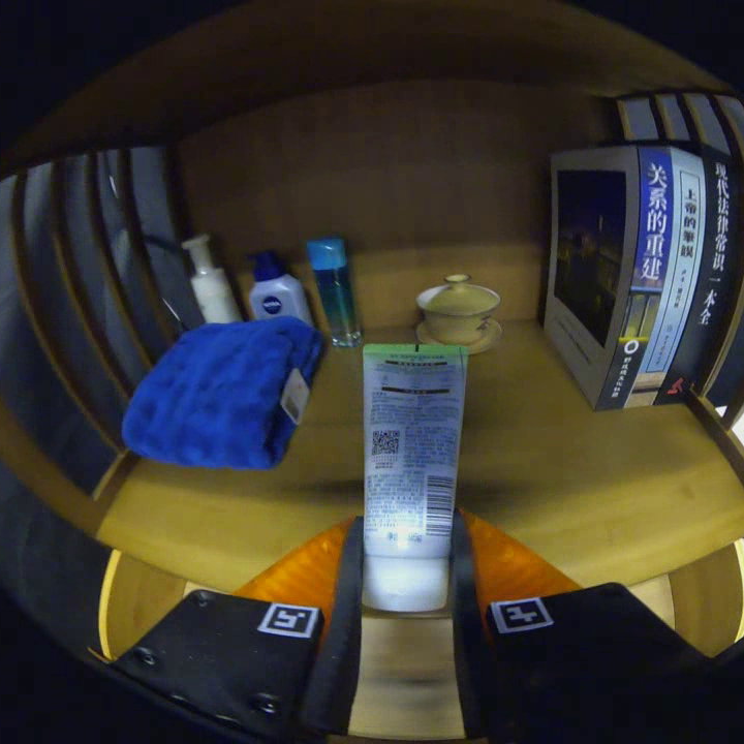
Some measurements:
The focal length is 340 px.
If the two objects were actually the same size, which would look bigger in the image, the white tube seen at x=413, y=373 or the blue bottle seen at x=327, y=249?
the white tube
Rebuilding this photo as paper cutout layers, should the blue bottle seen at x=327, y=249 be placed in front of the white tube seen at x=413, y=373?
no
